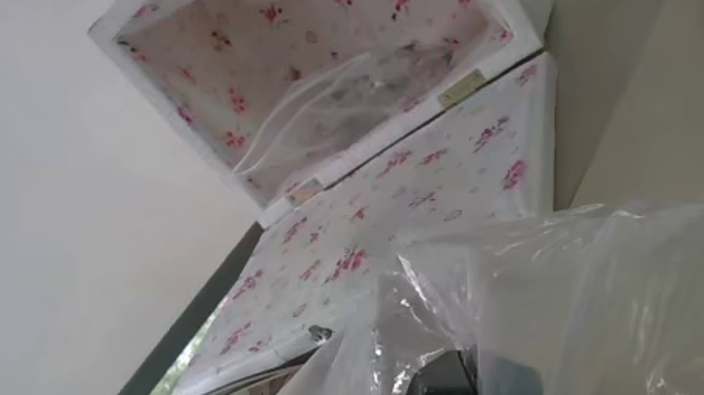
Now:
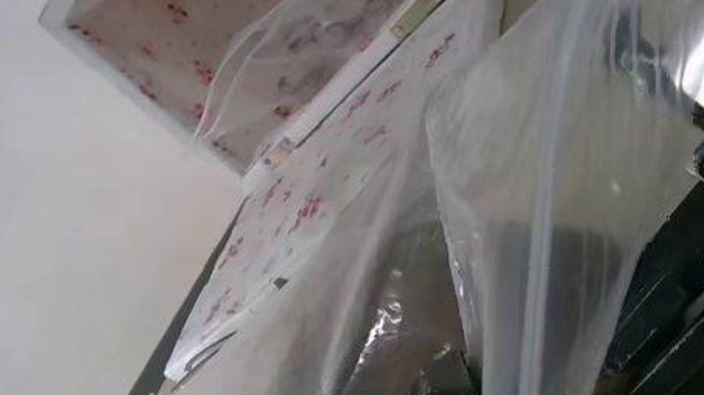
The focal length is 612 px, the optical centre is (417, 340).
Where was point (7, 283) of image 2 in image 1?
[1, 279]
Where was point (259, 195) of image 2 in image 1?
[280, 229]
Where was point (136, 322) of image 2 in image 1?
[128, 334]
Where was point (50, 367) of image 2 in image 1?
[33, 370]
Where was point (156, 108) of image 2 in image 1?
[190, 131]
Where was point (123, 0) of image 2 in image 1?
[174, 23]
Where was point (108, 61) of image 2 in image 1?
[150, 79]
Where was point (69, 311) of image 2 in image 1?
[61, 315]
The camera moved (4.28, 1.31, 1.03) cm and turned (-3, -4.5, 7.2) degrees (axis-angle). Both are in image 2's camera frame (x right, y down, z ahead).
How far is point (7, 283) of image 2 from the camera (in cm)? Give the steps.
In image 1: (1, 279)
Lens distortion: too large to triangulate
Estimated depth ≈ 55.5 cm
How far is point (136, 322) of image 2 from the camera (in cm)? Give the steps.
In image 1: (128, 334)
Lens distortion: small
Without the rotation = (128, 334) rotated by (3, 4.5, -7.2) degrees = (184, 335)
Disparity in x = 184 - 136 = 48 px
Pixels from centre = 184 - 417 = -233 px
Depth = (focal length × move right - pixels from centre × move ahead) / disparity = (612 × 4.28 - (-233) × 1.03) / 48 = (2619.36 - (-239.99)) / 48 = 2859.35 / 48 = 59.6 cm
